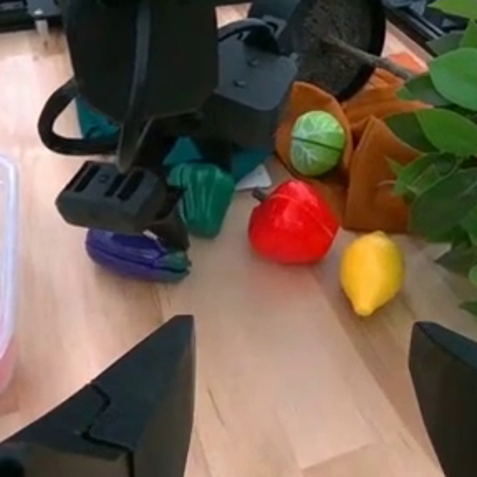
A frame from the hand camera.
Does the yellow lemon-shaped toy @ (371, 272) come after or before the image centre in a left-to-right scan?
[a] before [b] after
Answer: b
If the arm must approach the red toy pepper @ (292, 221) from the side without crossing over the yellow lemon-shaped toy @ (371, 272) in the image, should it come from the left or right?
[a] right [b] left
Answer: b
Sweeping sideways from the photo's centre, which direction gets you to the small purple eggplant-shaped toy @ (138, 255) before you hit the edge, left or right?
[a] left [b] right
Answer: a
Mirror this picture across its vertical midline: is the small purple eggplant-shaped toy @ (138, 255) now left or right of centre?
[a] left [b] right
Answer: b
